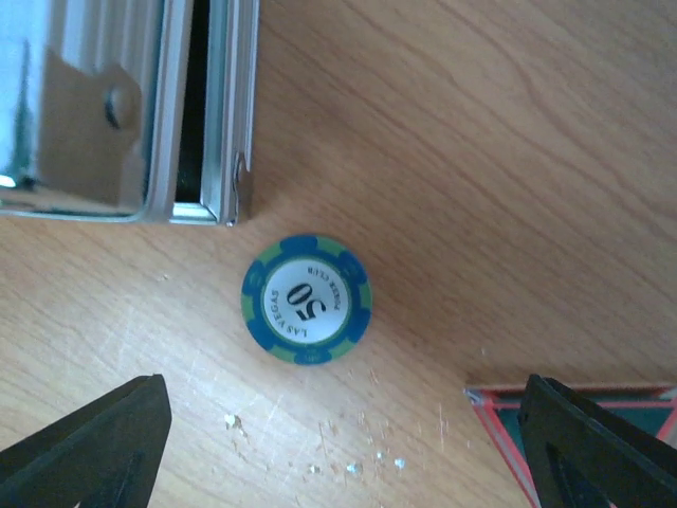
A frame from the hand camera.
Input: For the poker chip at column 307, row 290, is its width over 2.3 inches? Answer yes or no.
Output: No.
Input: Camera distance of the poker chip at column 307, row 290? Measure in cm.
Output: 12.6 centimeters.
